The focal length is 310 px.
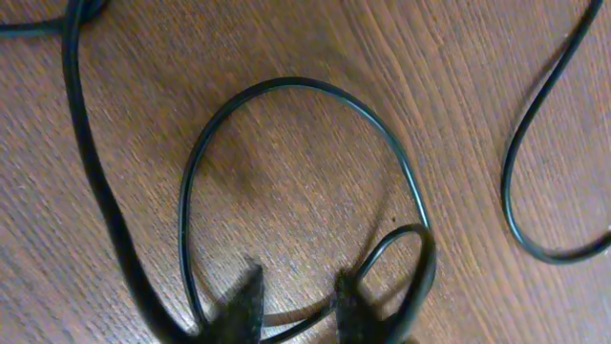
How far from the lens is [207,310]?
115mm

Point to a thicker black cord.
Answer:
(82, 143)

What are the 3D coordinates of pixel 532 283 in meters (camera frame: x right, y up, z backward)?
(0.118, -0.058, -0.160)

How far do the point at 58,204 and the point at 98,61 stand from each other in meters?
0.046

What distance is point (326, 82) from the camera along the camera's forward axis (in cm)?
11.1

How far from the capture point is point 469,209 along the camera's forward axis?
13.9cm

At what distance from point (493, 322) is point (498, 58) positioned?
5.07 inches

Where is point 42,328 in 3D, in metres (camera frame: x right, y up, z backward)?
(-0.086, -0.051, -0.101)

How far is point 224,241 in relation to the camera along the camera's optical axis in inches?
4.40

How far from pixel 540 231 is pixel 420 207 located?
0.246ft

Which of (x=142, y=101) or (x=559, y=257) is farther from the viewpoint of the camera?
(x=559, y=257)

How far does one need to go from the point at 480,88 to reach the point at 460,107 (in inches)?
0.48

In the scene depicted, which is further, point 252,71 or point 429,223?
point 429,223

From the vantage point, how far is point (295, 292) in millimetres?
123

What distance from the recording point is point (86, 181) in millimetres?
96

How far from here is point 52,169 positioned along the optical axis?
0.093m

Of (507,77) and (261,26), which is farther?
(507,77)

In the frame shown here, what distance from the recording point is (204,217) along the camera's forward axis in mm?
108
